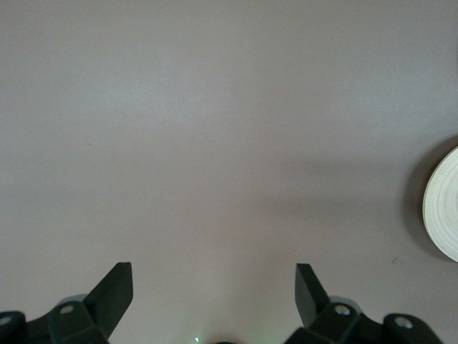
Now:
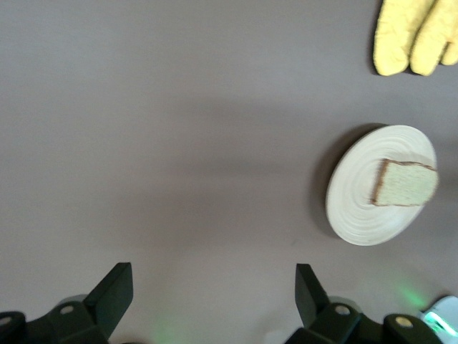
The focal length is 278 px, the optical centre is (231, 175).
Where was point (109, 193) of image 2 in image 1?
[217, 203]
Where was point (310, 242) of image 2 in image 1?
[411, 261]
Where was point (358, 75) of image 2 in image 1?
[443, 86]
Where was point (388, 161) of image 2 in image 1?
out of view
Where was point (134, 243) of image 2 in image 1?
[235, 248]
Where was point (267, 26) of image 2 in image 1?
[342, 58]
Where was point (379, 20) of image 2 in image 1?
out of view
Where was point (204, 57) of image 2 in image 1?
[289, 90]
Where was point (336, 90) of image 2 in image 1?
[420, 103]
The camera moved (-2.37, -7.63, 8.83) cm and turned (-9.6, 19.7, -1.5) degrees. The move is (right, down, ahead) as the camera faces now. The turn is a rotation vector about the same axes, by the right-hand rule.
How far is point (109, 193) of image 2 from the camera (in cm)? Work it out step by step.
In image 1: (217, 203)
Lens distortion: small
Without the rotation = (217, 203) rotated by (9.6, -19.7, 1.5) degrees = (115, 154)
Disparity in y = 154 - 193 = -39 px
Pixels from centre = 154 - 175 = -21 px
Depth = (focal length * move down - pixels from centre * move ahead) / disparity = (278 * (-7.63) - (-21) * 8.83) / (-39) = (-2121.14 - (-185.43)) / (-39) = -1935.71 / (-39) = 49.6 cm
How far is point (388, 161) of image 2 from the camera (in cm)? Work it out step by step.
In image 1: out of view, so can't triangulate
Depth ≈ 64.0 cm
